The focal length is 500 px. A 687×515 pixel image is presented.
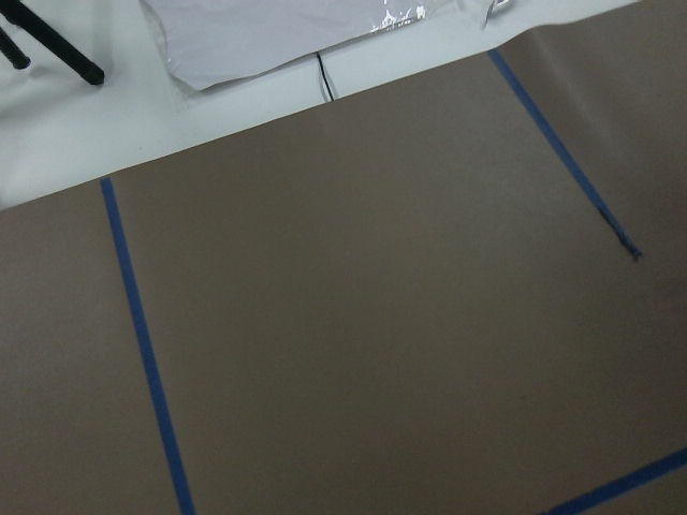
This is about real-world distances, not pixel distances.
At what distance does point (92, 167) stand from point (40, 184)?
0.064 m

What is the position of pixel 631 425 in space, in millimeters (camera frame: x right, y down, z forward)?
(212, 122, 368)

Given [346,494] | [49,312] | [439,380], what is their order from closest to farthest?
[346,494], [439,380], [49,312]

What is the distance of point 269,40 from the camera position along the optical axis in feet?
2.166

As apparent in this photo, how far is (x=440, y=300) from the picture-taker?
1.340ft

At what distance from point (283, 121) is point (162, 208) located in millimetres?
140

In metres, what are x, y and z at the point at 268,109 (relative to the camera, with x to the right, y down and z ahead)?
(-0.094, -0.188, 0.623)

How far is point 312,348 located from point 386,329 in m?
0.061

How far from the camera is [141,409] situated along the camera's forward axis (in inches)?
15.06

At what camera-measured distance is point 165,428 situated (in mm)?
377

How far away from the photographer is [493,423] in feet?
1.218

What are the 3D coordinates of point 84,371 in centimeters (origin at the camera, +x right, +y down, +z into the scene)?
(-20.6, 8.8, 39.5)

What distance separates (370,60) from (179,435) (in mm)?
502

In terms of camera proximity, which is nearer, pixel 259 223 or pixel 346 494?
pixel 346 494

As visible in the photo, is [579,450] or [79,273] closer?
[579,450]

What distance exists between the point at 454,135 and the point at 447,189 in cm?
5.9

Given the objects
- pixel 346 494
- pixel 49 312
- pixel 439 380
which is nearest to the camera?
pixel 346 494

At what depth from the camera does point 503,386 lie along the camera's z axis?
381 mm

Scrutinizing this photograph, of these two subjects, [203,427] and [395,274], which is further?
[395,274]

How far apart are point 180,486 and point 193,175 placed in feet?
0.864

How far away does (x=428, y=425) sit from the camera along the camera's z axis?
14.64 inches

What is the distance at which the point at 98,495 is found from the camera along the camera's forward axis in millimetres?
360

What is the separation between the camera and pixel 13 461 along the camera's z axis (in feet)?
1.216
